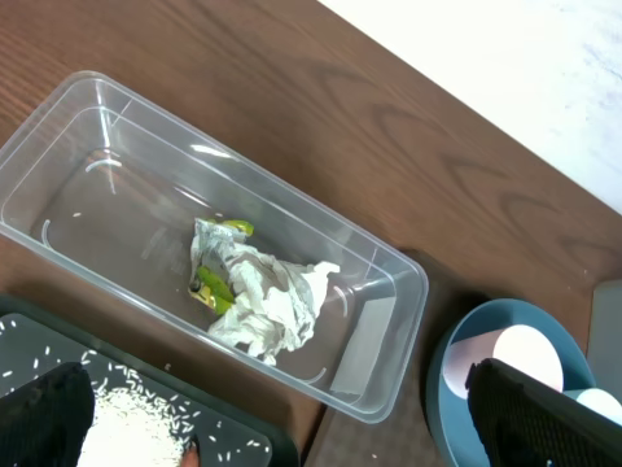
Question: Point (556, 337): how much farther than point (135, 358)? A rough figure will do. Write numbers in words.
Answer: Thirteen centimetres.

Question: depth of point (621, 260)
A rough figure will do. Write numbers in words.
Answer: Sixty-two centimetres.

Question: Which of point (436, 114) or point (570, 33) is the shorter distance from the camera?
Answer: Point (570, 33).

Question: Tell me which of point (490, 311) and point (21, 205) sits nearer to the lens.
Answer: Point (21, 205).

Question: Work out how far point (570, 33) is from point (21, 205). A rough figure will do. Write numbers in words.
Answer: Fifty-six centimetres.

